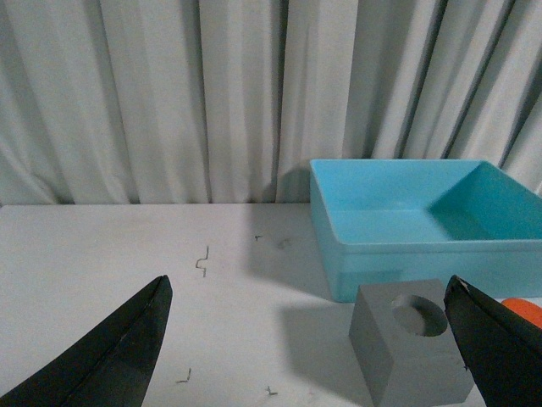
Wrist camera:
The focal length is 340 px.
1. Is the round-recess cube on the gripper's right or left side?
Right
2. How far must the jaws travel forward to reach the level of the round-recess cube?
10.8 cm
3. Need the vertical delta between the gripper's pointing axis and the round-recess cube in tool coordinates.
17.3 cm down
